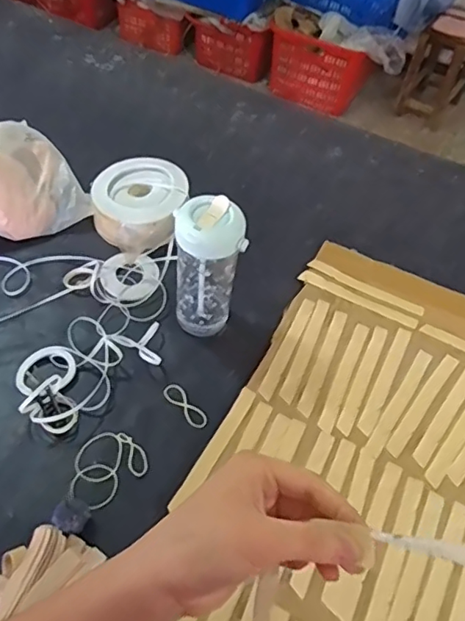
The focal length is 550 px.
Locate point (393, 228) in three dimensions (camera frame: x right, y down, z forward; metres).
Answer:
(0.281, -0.147, 0.964)

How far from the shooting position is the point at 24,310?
0.799 m

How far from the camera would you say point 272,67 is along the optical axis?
2.314 meters

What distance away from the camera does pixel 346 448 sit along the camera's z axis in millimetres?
712

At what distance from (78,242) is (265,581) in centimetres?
57.3

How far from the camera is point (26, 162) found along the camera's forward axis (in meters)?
0.850

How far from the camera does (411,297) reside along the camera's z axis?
88.0 centimetres

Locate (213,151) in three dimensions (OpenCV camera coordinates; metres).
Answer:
(-0.039, -0.318, 1.060)

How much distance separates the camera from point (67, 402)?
71.5 cm

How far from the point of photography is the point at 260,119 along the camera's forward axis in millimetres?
1137

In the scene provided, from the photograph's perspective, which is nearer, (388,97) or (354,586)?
(354,586)

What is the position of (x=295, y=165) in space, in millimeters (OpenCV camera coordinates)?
(122, -287, 1055)

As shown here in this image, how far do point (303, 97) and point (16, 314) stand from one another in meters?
1.923

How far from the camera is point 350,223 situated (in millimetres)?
966

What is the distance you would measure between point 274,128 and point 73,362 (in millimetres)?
667

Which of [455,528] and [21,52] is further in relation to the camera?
[21,52]

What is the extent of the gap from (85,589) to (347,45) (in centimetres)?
229.0

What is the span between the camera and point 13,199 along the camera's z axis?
2.736ft

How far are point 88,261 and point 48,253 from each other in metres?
0.077

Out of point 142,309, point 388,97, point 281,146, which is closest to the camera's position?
point 142,309

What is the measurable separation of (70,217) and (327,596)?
0.648m

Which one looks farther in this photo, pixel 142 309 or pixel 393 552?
pixel 142 309

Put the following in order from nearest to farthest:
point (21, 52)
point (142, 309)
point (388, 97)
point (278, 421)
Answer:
point (278, 421)
point (142, 309)
point (21, 52)
point (388, 97)
